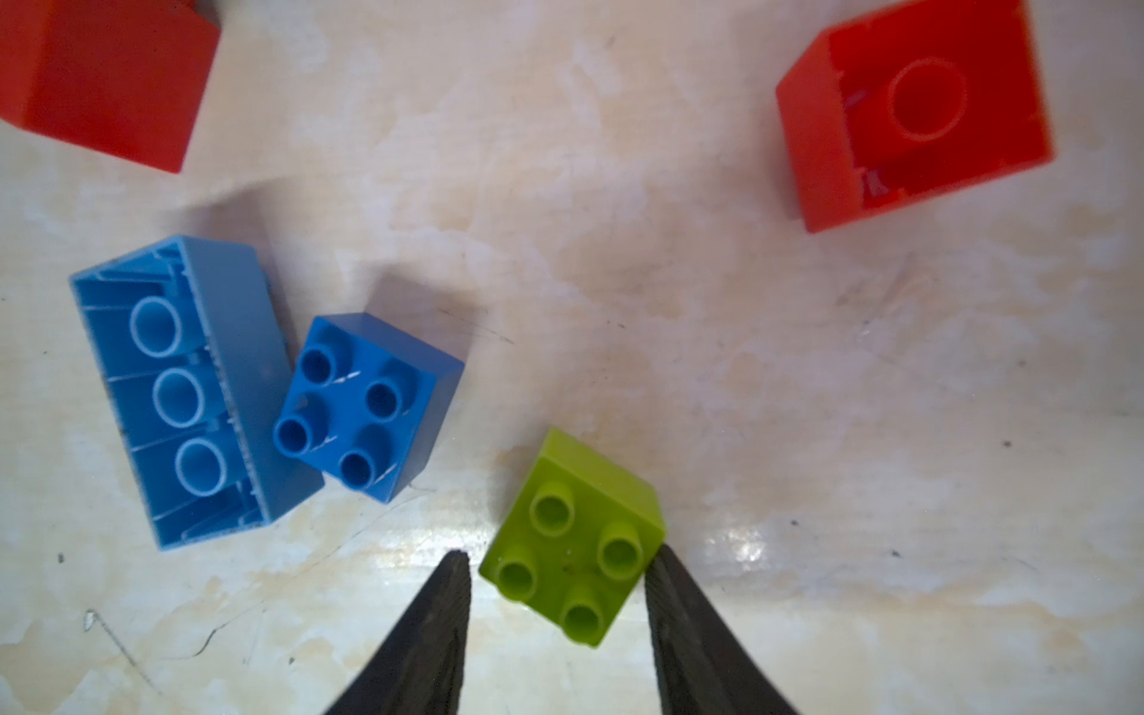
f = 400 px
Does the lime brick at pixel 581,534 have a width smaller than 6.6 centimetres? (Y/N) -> Y
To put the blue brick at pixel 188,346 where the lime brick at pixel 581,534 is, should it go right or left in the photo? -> Right
